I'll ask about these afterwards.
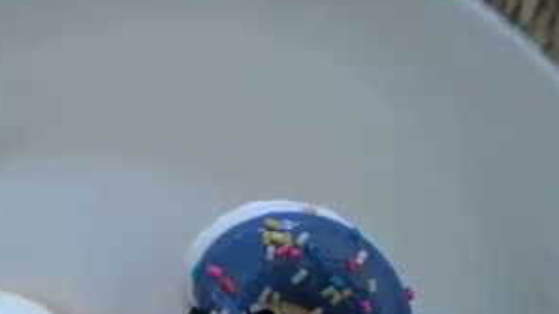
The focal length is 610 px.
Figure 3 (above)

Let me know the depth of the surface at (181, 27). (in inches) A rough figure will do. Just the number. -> 5
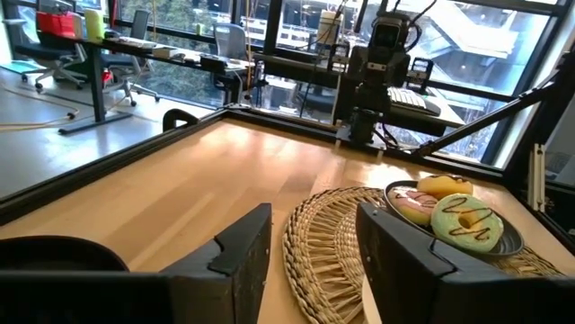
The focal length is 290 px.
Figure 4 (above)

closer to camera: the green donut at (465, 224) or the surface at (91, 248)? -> surface at (91, 248)
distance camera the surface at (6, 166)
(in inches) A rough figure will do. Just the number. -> 80
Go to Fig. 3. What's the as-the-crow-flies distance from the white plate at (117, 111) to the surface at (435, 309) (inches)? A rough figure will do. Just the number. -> 3
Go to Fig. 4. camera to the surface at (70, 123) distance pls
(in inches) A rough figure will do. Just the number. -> 111
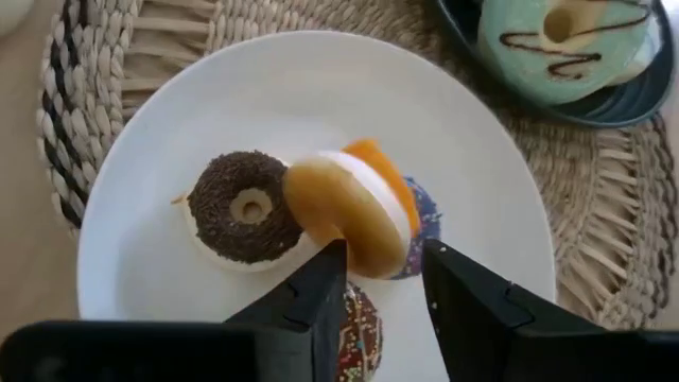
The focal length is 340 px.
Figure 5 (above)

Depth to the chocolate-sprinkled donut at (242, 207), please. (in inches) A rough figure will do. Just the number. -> 5
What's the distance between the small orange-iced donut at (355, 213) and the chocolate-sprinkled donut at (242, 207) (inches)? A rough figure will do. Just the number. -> 2
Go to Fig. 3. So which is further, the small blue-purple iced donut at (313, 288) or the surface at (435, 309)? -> surface at (435, 309)
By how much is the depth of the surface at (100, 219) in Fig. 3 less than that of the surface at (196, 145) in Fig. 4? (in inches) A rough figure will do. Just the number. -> 18
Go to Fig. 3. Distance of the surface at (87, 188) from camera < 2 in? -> no
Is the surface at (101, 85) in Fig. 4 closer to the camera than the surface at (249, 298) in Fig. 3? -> no
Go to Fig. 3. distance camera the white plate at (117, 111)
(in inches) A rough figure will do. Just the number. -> 5
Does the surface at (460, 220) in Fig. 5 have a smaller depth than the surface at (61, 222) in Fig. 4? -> yes
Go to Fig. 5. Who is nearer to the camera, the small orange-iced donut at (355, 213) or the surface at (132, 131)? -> small orange-iced donut at (355, 213)
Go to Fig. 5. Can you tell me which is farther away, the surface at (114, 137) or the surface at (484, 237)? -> surface at (484, 237)
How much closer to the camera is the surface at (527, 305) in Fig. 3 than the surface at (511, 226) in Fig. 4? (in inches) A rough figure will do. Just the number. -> 11
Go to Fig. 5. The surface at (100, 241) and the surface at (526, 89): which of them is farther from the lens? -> surface at (526, 89)
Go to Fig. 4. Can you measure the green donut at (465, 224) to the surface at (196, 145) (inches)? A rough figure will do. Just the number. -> 19
